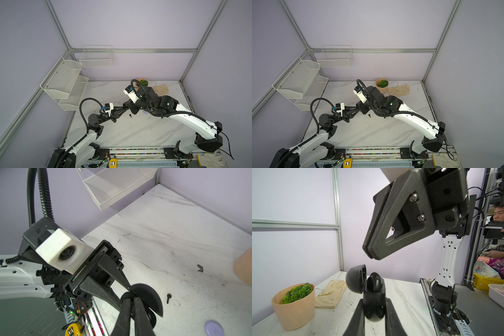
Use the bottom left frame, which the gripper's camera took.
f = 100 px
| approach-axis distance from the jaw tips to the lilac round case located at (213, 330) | 10.3 cm |
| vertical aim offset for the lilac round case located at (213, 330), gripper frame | 27.0 cm down |
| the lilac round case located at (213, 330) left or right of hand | right |
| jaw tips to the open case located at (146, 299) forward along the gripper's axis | 1.2 cm |
